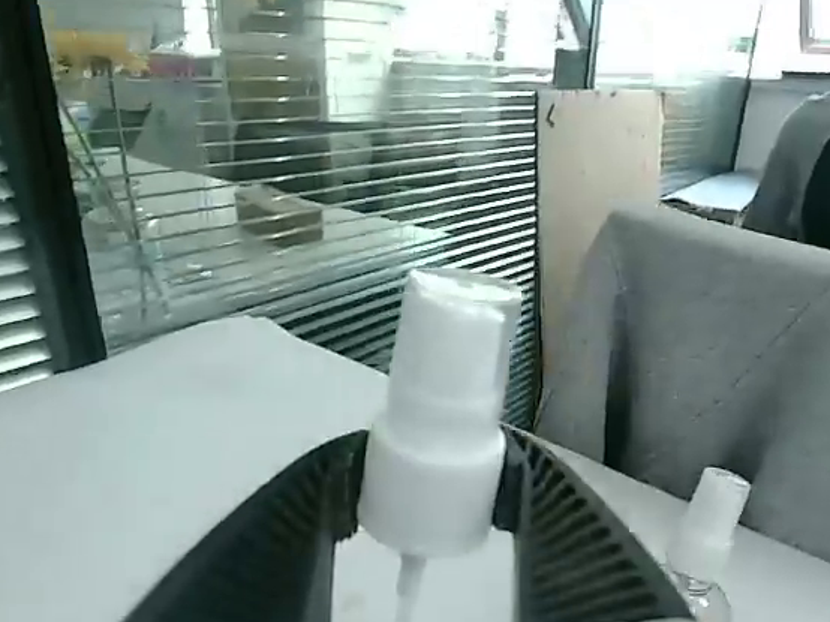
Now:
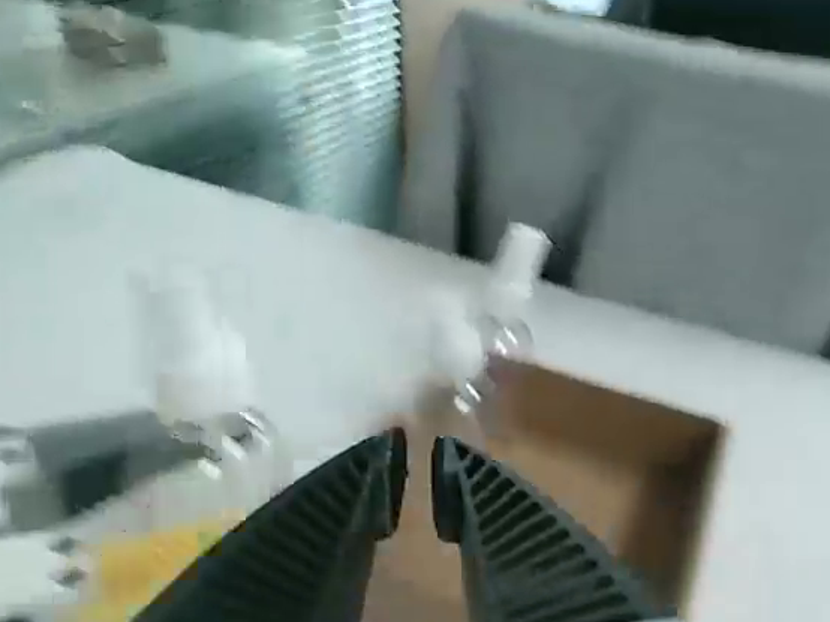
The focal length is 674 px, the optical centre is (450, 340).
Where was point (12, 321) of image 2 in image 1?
[146, 486]
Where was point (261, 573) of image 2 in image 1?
on the gripper
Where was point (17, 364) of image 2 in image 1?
[141, 534]
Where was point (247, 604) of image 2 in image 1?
on the gripper
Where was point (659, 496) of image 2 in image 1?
out of view
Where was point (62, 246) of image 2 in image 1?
[204, 413]
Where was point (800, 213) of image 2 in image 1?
out of view
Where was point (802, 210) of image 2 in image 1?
out of view
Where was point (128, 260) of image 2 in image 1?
[262, 433]
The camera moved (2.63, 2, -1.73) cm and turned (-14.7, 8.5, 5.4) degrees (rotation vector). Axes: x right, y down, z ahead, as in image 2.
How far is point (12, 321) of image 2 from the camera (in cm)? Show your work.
Same point in image 1: (146, 486)
Lens distortion: small
With the camera's turn undone = (146, 486) rotated by (14.7, -8.5, -5.4) degrees = (35, 349)
Shift in y = 349 - 321 = 28 px
Pixels from centre = 349 - 340 = 9 px
Depth = (focal length * move down - pixels from centre * move ahead) / shift = (674 * 2 - 9 * (-1.73)) / 28 = (1348 - (-15.57)) / 28 = 1363.57 / 28 = 48.7 cm
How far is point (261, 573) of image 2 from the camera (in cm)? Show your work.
Same point in image 1: it moves with the camera, so can't triangulate
Estimated depth: about 9.1 cm
